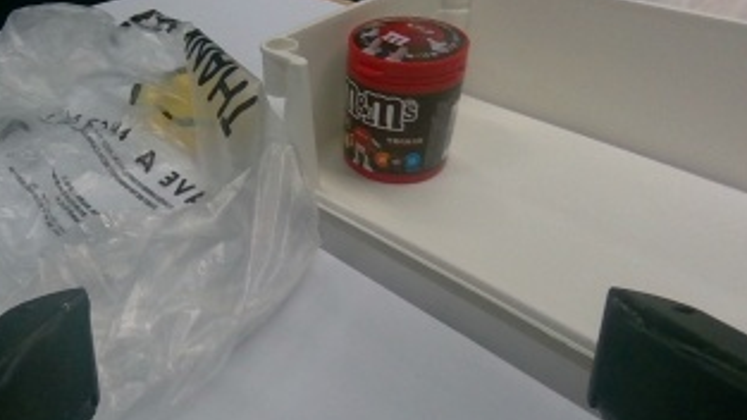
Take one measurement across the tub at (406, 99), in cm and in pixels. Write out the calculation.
True size ≈ 5.9 cm
Edge pixels: (348, 98), (457, 102)
Size in pixels = √((457 − 348)² + (102 − 98)²) = 109 px
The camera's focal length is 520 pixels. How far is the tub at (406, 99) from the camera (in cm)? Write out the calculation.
Distance = focal length × true size ÷ size in pixels = 520 × 5.9 ÷ 109 = 28.1 cm
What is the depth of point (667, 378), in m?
0.073
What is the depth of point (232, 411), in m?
0.206
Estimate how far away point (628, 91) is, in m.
0.314
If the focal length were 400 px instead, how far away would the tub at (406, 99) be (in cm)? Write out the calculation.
Distance = focal length × true size ÷ size in pixels = 400 × 5.9 ÷ 109 = 21.7 cm
